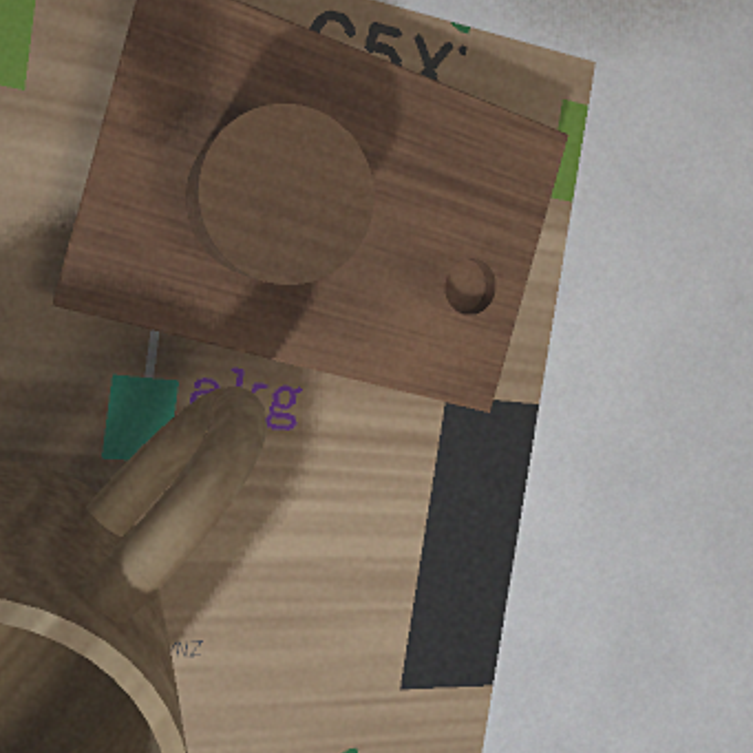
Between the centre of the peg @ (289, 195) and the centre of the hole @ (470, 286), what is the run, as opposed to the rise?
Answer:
About 52 mm.
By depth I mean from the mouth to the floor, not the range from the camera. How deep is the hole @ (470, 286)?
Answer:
About 5 mm.
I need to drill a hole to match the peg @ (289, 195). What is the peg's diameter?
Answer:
About 32 mm.
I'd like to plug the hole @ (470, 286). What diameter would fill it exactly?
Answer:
About 13 mm.
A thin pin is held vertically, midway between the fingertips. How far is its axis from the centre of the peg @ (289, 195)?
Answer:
About 31 mm.
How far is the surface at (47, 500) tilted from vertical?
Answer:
About 1 degree.
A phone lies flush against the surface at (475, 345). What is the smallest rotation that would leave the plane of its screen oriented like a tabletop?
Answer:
About 0 degrees.
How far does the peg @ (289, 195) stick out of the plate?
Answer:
About 23 mm.
